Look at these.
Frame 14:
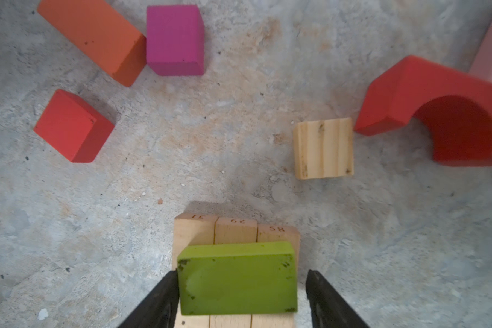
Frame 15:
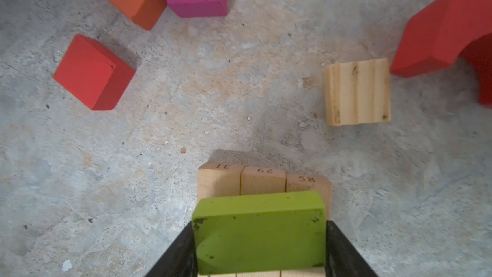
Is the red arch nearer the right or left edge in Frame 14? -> right
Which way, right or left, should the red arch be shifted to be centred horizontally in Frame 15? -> left
